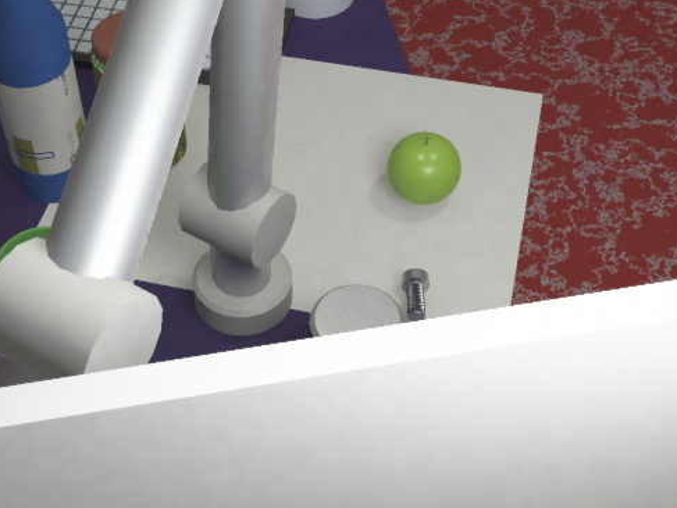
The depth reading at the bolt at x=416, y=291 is 103.8 centimetres.
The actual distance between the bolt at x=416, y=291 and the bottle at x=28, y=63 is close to 39.1 centimetres.
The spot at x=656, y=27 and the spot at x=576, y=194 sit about 49.8 centimetres from each other.
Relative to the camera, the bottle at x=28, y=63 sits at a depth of 98.9 centimetres.
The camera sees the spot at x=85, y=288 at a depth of 59.3 centimetres.
